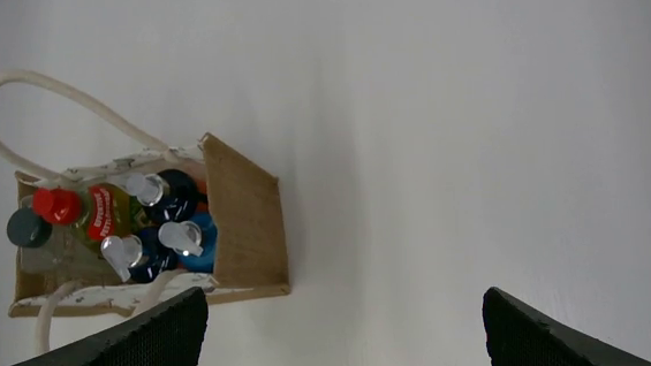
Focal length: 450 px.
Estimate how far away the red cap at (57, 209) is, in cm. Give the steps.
Physical size ≈ 2.8 cm
Edges: (57, 189), (57, 223)
Size in the image = 223 - 189 = 34 px
Depth = focal length * physical size / size in the image = 450 * 2.8 / 34 = 37.1 cm
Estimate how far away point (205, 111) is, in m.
0.574
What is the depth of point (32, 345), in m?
0.571
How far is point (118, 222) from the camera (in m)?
0.406
